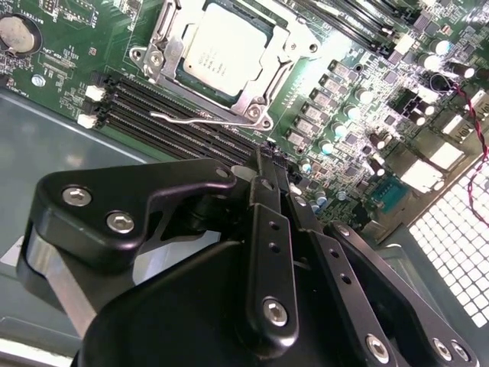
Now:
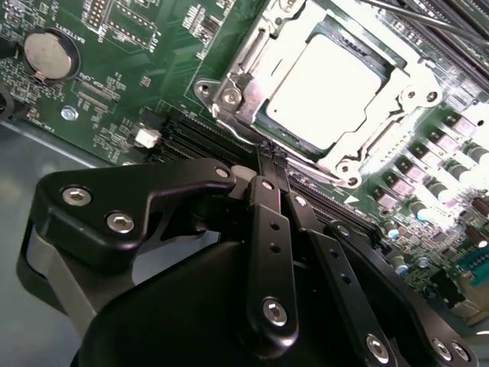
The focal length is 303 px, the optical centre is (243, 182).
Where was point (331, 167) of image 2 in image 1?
[243, 111]
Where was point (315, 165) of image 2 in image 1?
[231, 111]
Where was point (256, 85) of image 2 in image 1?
[172, 47]
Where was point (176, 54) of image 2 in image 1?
[112, 28]
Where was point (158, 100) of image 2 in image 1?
[104, 66]
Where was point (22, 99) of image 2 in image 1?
[2, 72]
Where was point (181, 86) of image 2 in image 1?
[119, 53]
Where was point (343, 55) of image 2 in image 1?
[234, 19]
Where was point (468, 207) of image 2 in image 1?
[367, 142]
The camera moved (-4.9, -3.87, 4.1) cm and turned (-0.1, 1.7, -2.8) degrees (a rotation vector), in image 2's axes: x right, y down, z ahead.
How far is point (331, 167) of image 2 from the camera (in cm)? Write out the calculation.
Same point in image 1: (243, 111)
Lens distortion: small
Corrected for the turn = (243, 111) rotated by (0.1, -1.7, 2.8) degrees = (237, 110)
Shift in x = 237 - 331 = -94 px
Pixels from centre = 237 - 243 = -6 px
Depth = (focal length × move right - pixels from centre × move ahead) / shift = (303 × (-4.9) - (-6) × 4.1) / (-94) = (-1484.7 - (-24.6)) / (-94) = -1460.1 / (-94) = 15.5 cm
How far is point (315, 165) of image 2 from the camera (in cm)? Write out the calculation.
Same point in image 1: (231, 111)
Lens distortion: small
Corrected for the turn = (231, 111) rotated by (0.1, -1.7, 2.8) degrees = (225, 110)
Shift in x = 225 - 315 = -90 px
Pixels from centre = 225 - 243 = -18 px
Depth = (focal length × move right - pixels from centre × move ahead) / shift = (303 × (-4.9) - (-18) × 4.1) / (-90) = (-1484.7 - (-73.8)) / (-90) = -1410.9 / (-90) = 15.7 cm
